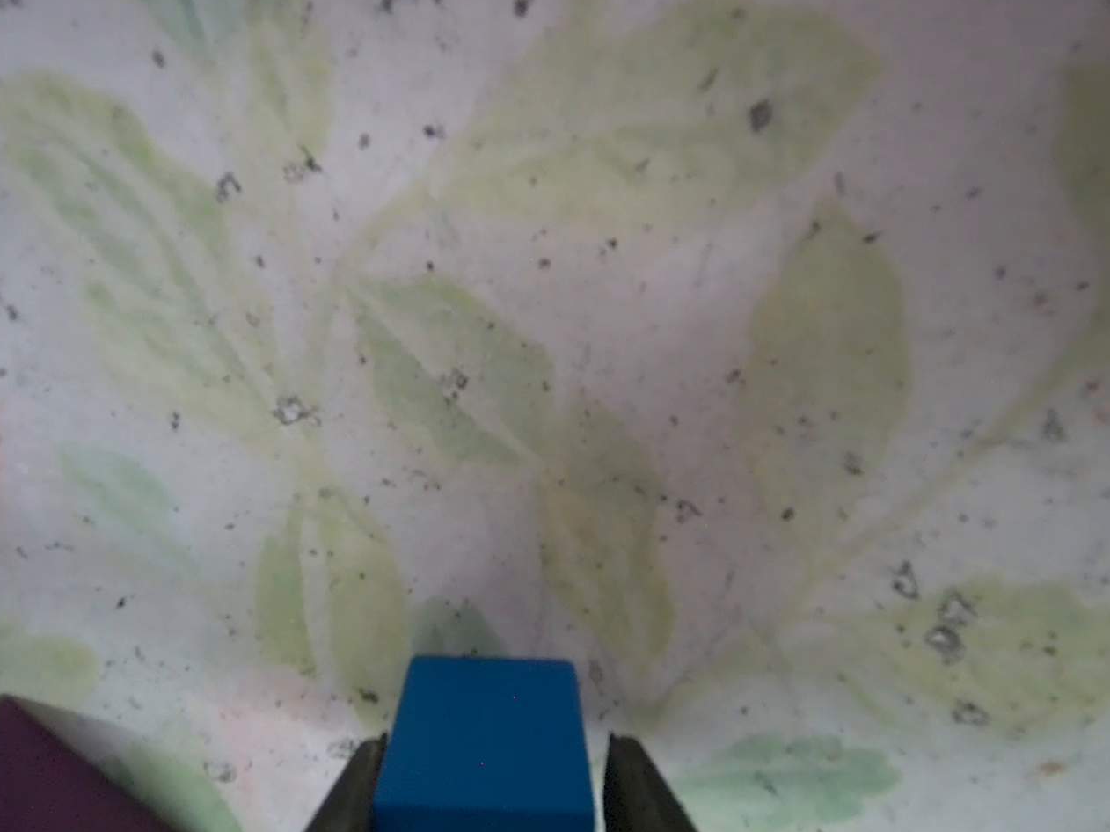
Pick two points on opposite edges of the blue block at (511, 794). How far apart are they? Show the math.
True size ≈ 2.8 cm
Endpoints: (375, 794), (592, 794)
Apparent size = 592 - 375 = 217 px
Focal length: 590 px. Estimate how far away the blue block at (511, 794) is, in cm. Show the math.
Distance from the camera = focal length * true size / apparent size = 590 * 2.8 / 217 = 7.6 cm
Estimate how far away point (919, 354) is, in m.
0.089
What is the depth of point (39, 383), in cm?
9.5
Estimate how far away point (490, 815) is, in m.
0.075
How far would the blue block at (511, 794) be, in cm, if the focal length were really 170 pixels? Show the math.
Distance from the camera = focal length * true size / apparent size = 170 * 2.8 / 217 = 2.2 cm
